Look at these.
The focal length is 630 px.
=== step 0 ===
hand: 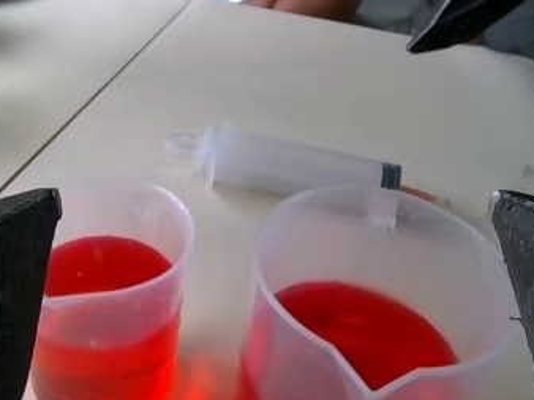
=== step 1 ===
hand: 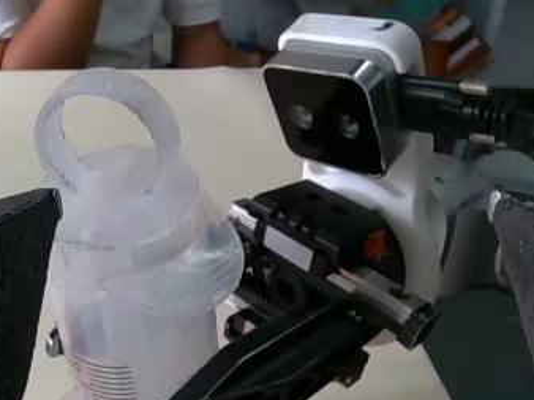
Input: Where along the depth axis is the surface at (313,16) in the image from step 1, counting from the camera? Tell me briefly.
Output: Roughly 21.0 cm.
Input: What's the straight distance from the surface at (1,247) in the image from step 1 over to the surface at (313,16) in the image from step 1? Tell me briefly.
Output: Best guess: 15.8 cm.
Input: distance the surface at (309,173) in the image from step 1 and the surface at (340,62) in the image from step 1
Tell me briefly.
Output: Best guess: 5.9 cm.
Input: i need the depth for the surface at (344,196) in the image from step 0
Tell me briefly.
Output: About 26.1 cm from the camera.
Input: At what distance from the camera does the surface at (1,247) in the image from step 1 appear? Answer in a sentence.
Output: It's 7.7 cm away.
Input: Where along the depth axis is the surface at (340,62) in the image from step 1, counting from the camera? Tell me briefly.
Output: Somewhere near 18.6 cm.
